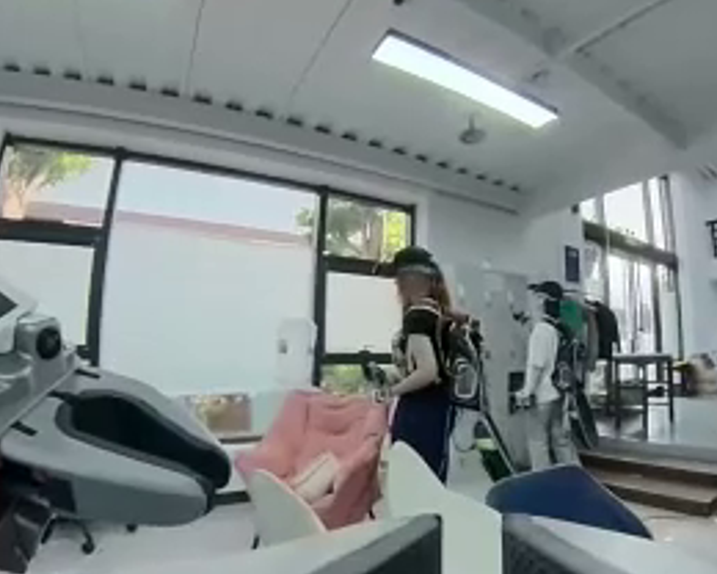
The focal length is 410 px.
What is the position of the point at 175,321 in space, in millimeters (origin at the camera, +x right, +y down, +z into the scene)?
(-1347, 239, 3077)

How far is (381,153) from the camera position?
3.486m

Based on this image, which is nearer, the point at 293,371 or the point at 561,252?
the point at 293,371

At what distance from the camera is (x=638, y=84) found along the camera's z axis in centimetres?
215.2

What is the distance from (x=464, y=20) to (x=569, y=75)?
706 mm

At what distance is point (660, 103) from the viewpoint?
7.468ft

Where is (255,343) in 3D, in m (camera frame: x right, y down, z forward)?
(-0.809, 0.430, 3.297)

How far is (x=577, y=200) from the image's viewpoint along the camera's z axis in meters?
3.481

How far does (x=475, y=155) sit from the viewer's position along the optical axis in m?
3.460

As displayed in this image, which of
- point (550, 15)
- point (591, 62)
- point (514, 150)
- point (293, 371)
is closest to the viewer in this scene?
point (550, 15)

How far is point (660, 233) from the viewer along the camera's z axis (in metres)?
5.055

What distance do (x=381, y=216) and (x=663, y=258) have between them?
428.8cm

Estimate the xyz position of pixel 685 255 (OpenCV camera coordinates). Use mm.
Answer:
(4958, -566, 5124)

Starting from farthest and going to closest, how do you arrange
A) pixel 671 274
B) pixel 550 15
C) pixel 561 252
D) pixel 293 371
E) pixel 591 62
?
pixel 671 274 > pixel 561 252 > pixel 293 371 > pixel 591 62 > pixel 550 15

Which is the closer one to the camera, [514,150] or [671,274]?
[514,150]

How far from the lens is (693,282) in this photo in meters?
5.080

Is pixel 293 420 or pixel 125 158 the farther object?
pixel 125 158

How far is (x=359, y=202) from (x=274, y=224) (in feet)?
2.567

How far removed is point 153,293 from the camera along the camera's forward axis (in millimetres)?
3033

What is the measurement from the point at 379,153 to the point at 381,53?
1.616 meters

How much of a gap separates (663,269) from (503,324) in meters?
3.631

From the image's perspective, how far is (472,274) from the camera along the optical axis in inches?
130.66

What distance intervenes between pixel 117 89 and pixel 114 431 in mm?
3260
